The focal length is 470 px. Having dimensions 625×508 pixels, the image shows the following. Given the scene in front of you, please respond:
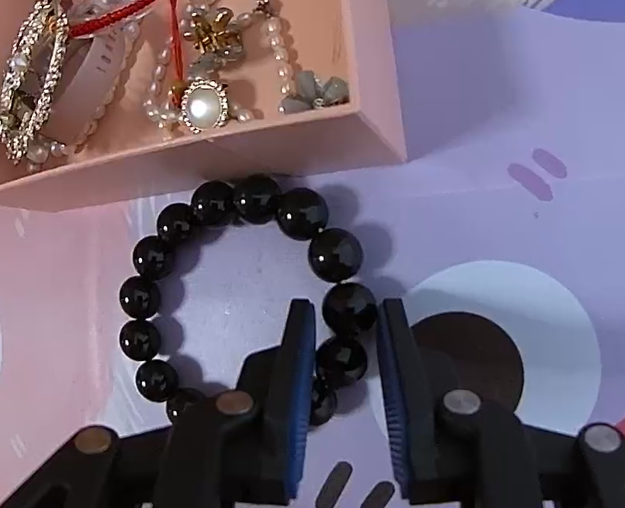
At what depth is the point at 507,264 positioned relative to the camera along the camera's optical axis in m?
0.119

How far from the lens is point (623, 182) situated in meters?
0.107

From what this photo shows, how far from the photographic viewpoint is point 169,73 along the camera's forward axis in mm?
161

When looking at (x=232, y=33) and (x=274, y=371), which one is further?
(x=232, y=33)

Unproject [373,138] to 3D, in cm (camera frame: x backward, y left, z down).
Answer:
(-10.5, -1.4, -2.7)

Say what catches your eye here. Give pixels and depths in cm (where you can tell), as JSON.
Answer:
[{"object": "black bead bracelet", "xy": [237, 292]}, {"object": "pink tray", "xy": [366, 64], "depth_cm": 9.4}]

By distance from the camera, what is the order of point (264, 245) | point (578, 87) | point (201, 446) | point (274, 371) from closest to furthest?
point (201, 446) < point (274, 371) < point (578, 87) < point (264, 245)

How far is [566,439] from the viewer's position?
0.228 ft

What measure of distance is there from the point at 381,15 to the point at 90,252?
0.469 ft

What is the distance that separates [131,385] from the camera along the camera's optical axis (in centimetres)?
16.8

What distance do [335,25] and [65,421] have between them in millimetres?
201

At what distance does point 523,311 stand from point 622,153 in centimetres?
5.3

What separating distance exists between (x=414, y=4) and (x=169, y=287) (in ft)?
0.416

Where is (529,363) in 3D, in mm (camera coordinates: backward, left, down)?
(-116, -59, 32)

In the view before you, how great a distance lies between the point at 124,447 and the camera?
7.2 centimetres

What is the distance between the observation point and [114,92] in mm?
170

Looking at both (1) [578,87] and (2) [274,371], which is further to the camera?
(1) [578,87]

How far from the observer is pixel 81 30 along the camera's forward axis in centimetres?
14.7
